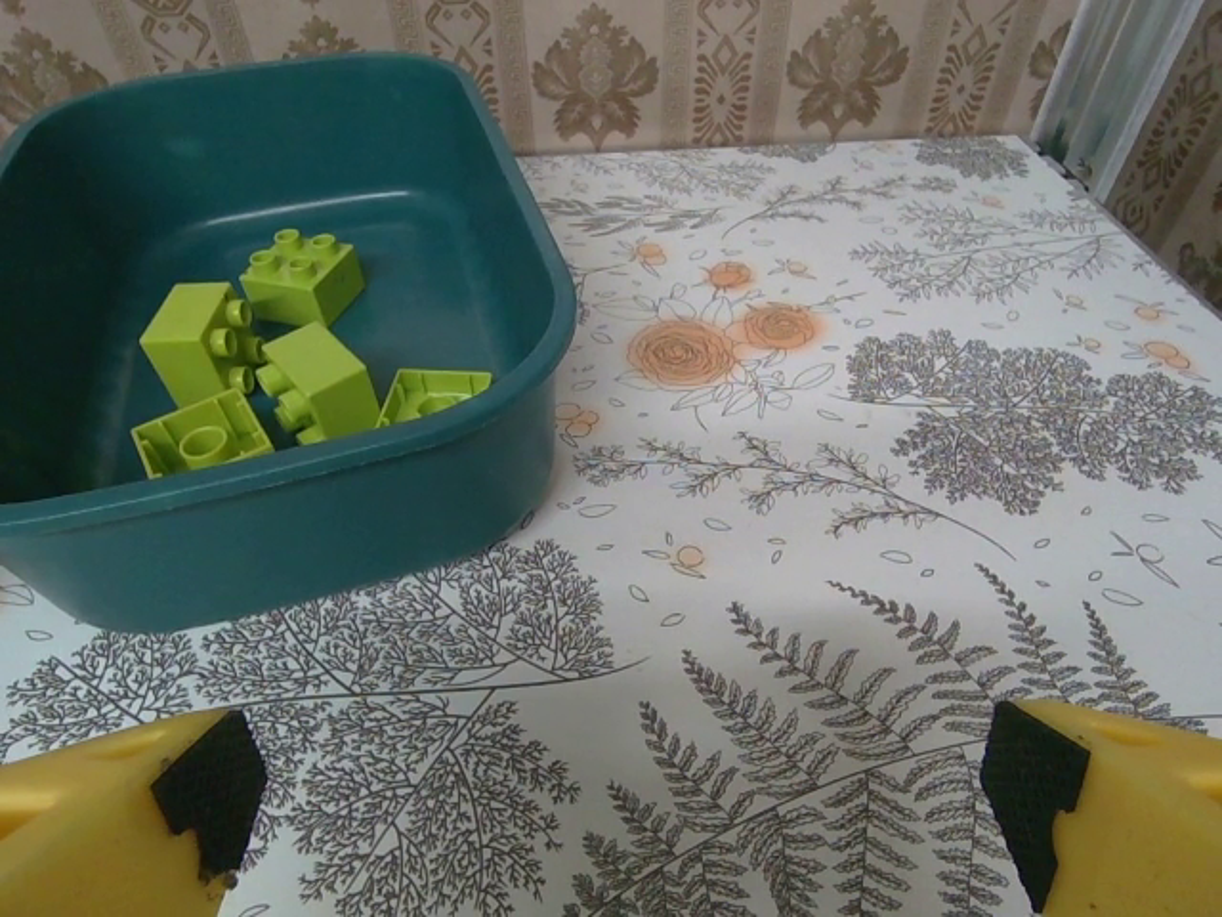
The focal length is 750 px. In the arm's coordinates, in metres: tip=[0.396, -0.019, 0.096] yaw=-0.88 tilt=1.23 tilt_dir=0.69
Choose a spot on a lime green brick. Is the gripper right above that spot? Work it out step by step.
Lime green brick: pixel (218, 430)
Where the gripper would land: below the picture
Offset right in the picture ≈ -0.116 m
Offset up in the picture ≈ 0.118 m
Picture right, in the arm's axes = (cos(yaw), sin(yaw)) = (cos(-0.88), sin(-0.88)) = (0.637, -0.771)
Picture up, in the arm's axes = (-sin(yaw), cos(yaw)) = (0.771, 0.637)
Move = offset right * picture right + offset up * picture up = -0.116 * (0.637, -0.771) + 0.118 * (0.771, 0.637) = (0.017, 0.165) m
New position = tip + move = (0.396, -0.019) + (0.017, 0.165) = (0.413, 0.146) m
Distance to move = sqrt(0.017^2 + 0.165^2) = 0.166 m
Lined up (within 0.02 m)? 0.166 >= 0.02, so no
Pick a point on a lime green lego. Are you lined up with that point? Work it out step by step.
Lime green lego: pixel (201, 344)
Where the gripper would land: below the picture
Offset right in the picture ≈ -0.131 m
Offset up in the picture ≈ 0.151 m
Picture right, in the arm's axes = (cos(yaw), sin(yaw)) = (cos(-0.88), sin(-0.88)) = (0.637, -0.771)
Picture up, in the arm's axes = (-sin(yaw), cos(yaw)) = (0.771, 0.637)
Move = offset right * picture right + offset up * picture up = -0.131 * (0.637, -0.771) + 0.151 * (0.771, 0.637) = (0.033, 0.197) m
New position = tip + move = (0.396, -0.019) + (0.033, 0.197) = (0.429, 0.178) m
Distance to move = sqrt(0.033^2 + 0.197^2) = 0.200 m
Lined up (within 0.02 m)? 0.200 >= 0.02, so no
